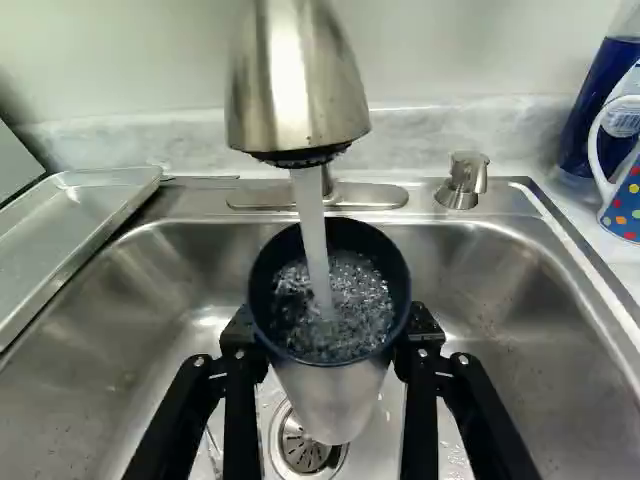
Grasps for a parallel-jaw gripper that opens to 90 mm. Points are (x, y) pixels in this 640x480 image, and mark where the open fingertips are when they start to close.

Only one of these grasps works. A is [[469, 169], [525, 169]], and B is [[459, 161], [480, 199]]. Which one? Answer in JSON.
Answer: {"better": "B", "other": "finger_hits_object"}

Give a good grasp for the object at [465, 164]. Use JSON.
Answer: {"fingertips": [[445, 162], [487, 198]]}

